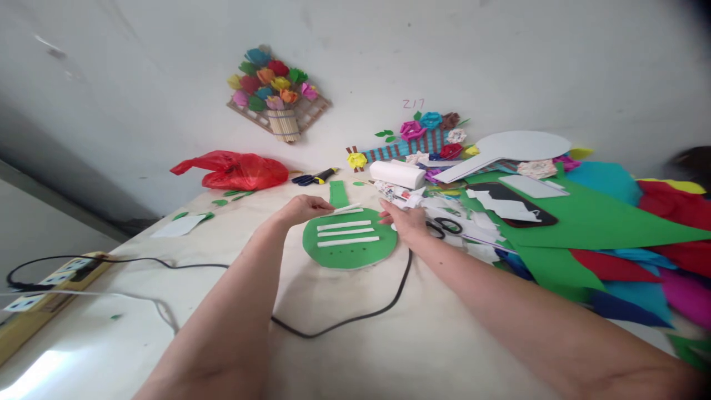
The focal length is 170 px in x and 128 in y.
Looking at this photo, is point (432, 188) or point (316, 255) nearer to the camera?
point (316, 255)

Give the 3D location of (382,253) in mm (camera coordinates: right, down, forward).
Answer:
(58, 129, 306)

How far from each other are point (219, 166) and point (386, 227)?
0.606 meters

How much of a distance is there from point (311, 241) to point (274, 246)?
9.6 centimetres

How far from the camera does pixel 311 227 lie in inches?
14.78

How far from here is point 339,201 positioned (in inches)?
18.25

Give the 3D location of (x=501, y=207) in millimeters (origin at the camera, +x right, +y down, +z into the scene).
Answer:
(298, 24, 340)

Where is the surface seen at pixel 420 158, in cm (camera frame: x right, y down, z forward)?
(24.0, -18.0, 59.0)

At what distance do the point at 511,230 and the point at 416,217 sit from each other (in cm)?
17.6

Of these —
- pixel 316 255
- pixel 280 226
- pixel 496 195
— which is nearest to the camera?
pixel 280 226

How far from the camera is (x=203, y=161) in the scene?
0.578 m

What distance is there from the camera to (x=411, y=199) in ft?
0.936

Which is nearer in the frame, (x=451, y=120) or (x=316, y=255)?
(x=316, y=255)

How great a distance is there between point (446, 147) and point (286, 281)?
65.1 centimetres

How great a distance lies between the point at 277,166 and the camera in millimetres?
605

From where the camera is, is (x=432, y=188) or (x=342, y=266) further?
(x=432, y=188)

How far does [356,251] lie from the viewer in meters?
0.313

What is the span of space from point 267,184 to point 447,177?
0.537 m

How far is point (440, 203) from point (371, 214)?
0.554 ft

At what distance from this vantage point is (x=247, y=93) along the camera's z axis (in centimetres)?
47.9

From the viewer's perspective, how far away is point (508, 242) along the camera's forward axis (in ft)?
0.935

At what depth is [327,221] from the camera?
39.1cm

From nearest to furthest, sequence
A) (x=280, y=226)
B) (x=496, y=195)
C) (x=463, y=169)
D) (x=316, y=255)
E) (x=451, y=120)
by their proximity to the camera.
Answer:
(x=280, y=226) → (x=316, y=255) → (x=496, y=195) → (x=463, y=169) → (x=451, y=120)
